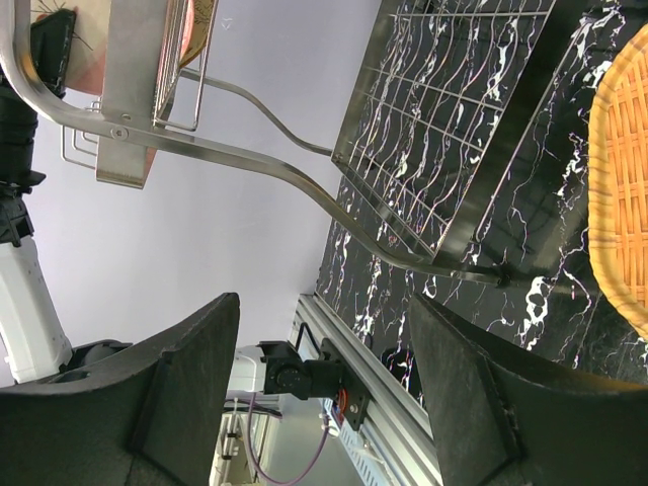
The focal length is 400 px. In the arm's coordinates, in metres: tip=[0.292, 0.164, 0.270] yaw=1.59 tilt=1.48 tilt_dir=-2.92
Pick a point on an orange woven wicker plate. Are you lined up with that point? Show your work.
Orange woven wicker plate: pixel (620, 111)
Where the gripper would land if lowered straight down: right of the image
Offset right in the image ≈ 0.039 m (as if seen from straight overhead; perspective puts the point's pixel left of the landing spot)
Offset up in the image ≈ 0.142 m
Image right, in the arm's axes = (cos(yaw), sin(yaw)) = (cos(1.59), sin(1.59)) = (-0.019, 1.000)
Image up, in the arm's axes = (-sin(yaw), cos(yaw)) = (-1.000, -0.019)
Move = offset right × image right + offset up × image up = 0.039 × (-0.019, 1.000) + 0.142 × (-1.000, -0.019) = (-0.143, 0.036) m
Target = tip + move = (0.292, 0.164) + (-0.143, 0.036) = (0.149, 0.200) m
Distance to move = √((-0.143)² + 0.036²) = 0.147 m
Lined up (within 0.02 m)? 0.147 ≥ 0.02, so no
